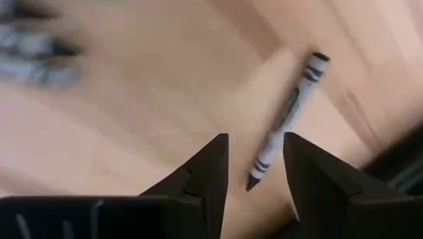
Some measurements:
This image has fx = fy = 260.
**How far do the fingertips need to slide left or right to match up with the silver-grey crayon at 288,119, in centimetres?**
1.9 centimetres right.

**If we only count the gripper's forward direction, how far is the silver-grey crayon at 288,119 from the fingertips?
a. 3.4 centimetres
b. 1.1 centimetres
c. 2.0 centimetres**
a.

